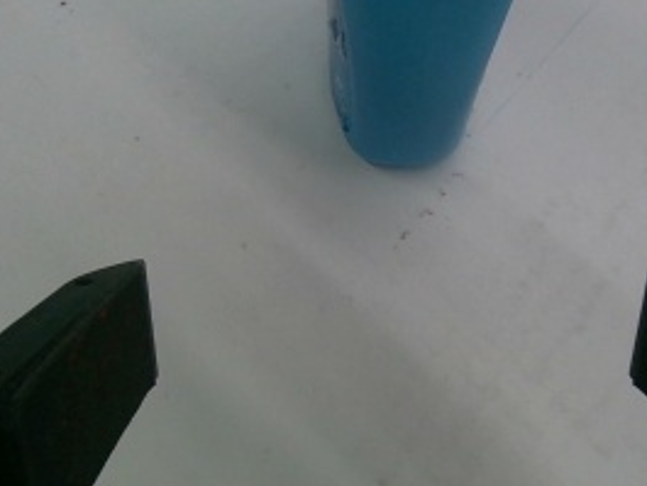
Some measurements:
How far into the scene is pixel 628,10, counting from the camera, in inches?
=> 8.0 in, roughly.
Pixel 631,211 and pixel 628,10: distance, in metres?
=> Straight line: 0.083 m.
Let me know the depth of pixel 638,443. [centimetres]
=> Its depth is about 16.5 cm.
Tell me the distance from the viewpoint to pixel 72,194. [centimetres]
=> The depth is 20.3 cm.
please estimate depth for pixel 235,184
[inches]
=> It's roughly 7.8 in from the lens.
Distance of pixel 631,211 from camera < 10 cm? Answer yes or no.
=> no
